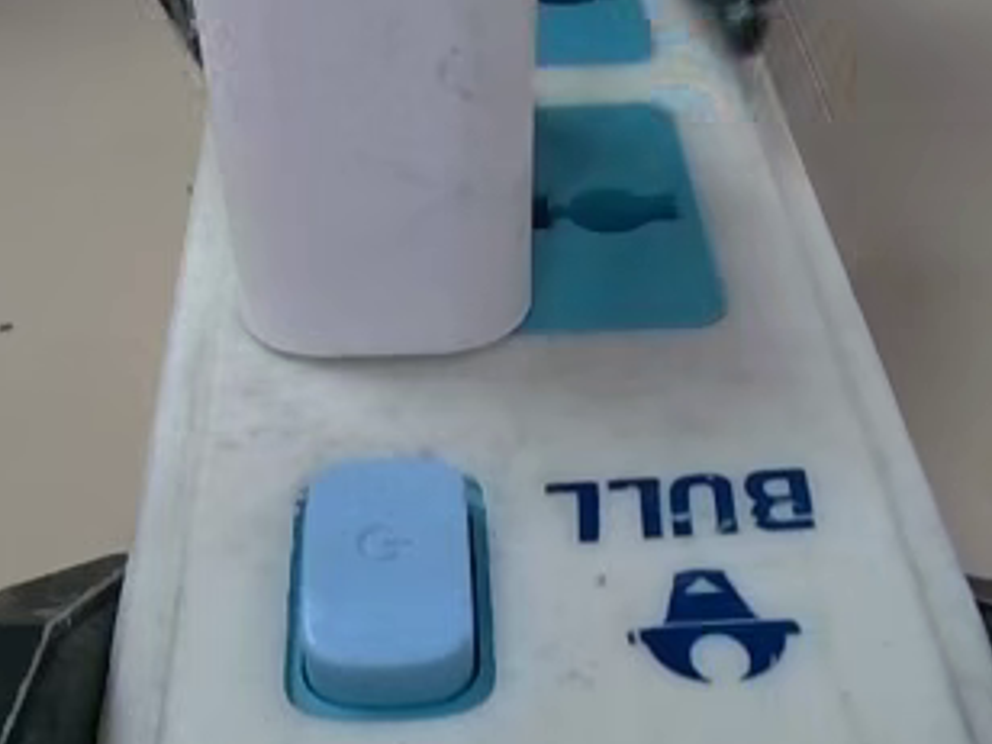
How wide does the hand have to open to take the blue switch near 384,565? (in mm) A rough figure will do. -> 11 mm
